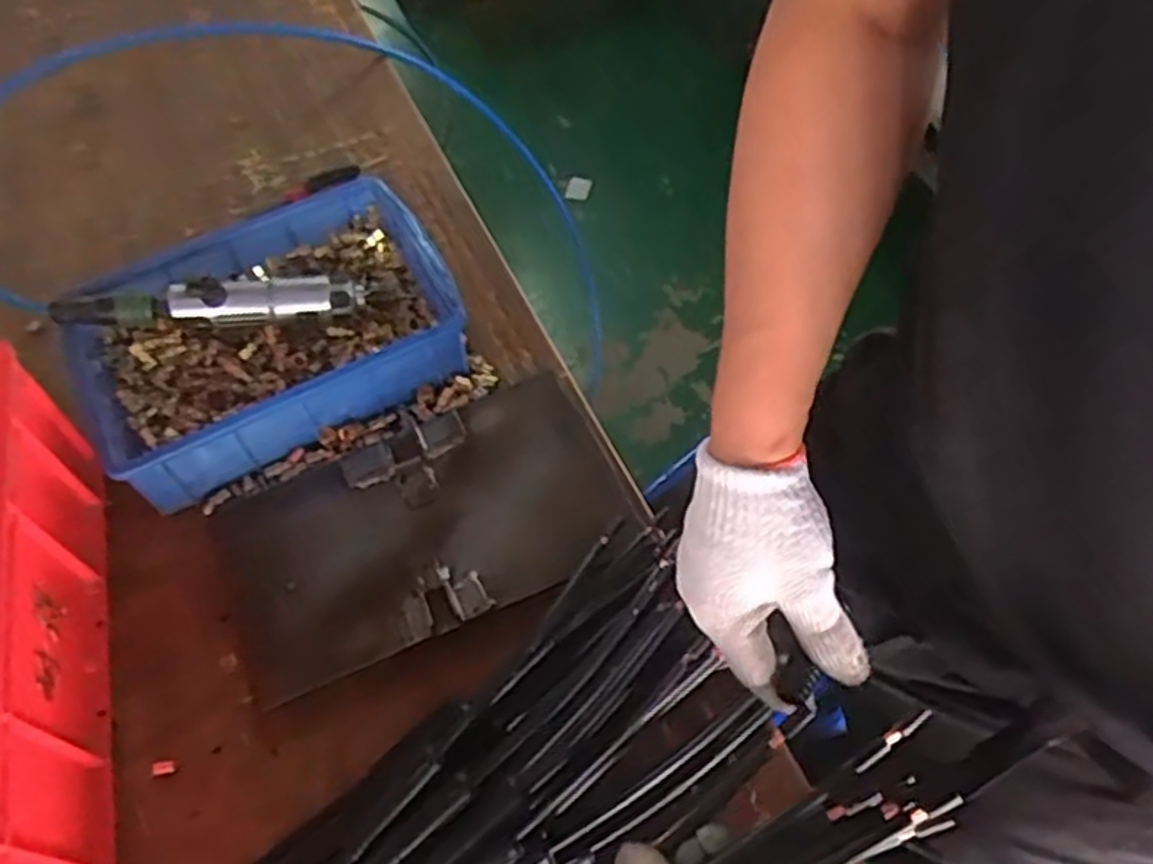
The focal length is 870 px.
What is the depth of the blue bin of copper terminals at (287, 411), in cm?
73.3
